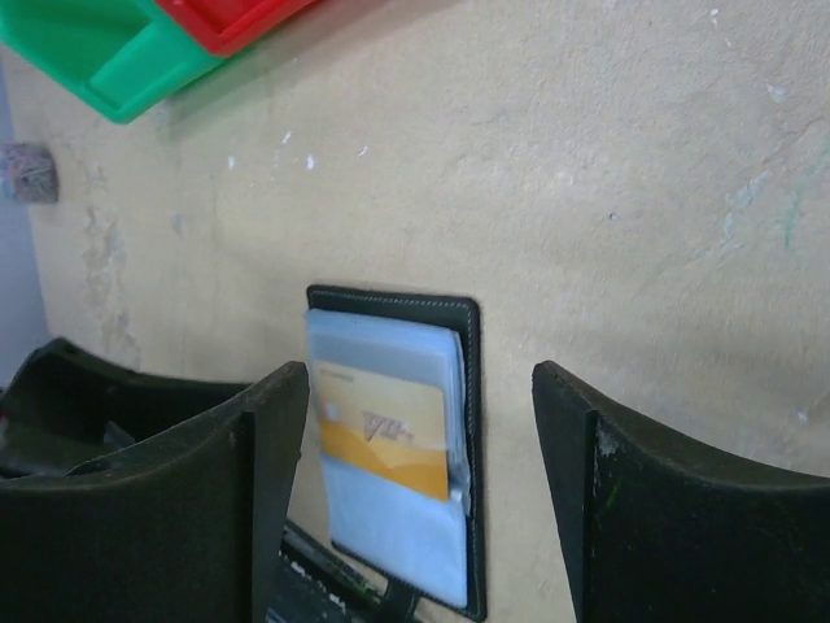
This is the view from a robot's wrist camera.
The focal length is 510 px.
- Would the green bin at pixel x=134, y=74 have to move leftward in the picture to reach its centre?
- No.
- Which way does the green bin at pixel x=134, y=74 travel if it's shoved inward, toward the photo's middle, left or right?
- Right.
